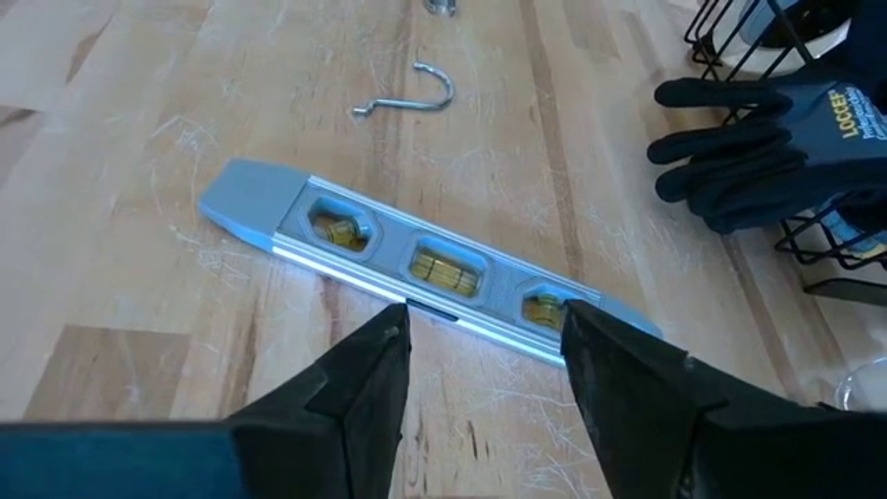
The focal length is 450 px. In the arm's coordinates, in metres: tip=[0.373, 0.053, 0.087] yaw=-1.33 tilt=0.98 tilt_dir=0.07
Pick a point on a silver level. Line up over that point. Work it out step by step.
Silver level: at (431, 264)
Where the gripper would land: (413, 416)
Gap right in the picture ≈ 0.004 m
Gap up in the picture ≈ 0.067 m
Picture right, in the arm's axes = (cos(yaw), sin(yaw)) = (cos(-1.33), sin(-1.33)) = (0.238, -0.971)
Picture up, in the arm's axes = (-sin(yaw), cos(yaw)) = (0.971, 0.238)
Move = gap right × picture right + gap up × picture up = 0.004 × (0.238, -0.971) + 0.067 × (0.971, 0.238) = (0.066, 0.012) m
Target = tip + move = (0.373, 0.053) + (0.066, 0.012) = (0.439, 0.065) m
Length of the move = √(0.066² + 0.012²) = 0.067 m
Lined up before moving (within 0.02 m)? 0.067 ≥ 0.02, so no
